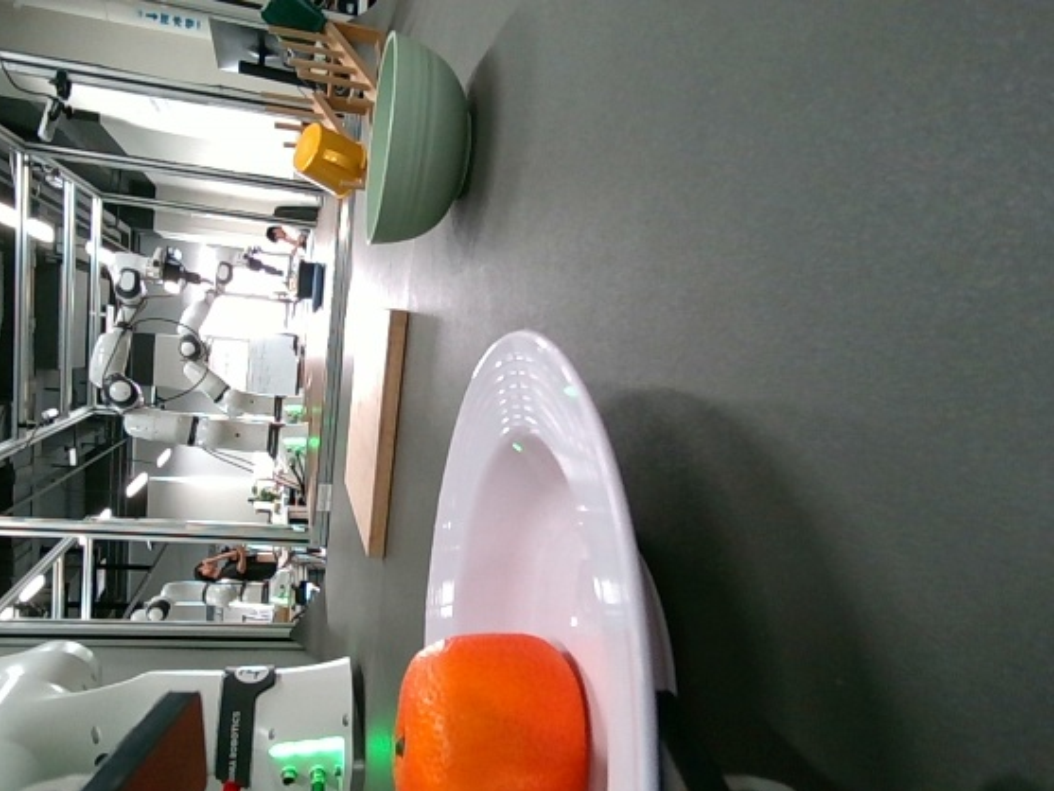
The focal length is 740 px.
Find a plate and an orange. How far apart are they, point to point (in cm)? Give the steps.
Plate: pixel (519, 474), depth ≈ 26.0 cm
Orange: pixel (491, 740), depth ≈ 21.4 cm
Difference in the image plane ≈ 7.8 cm
Depth difference = 26.0 - 21.4 = 4.6 cm
Total distance = √(difference in the image plane² + depth difference²) = √(7.8² + 4.6²) = 9.1 cm
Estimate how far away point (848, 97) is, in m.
0.146
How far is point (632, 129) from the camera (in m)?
0.242
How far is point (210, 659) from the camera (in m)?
1.390
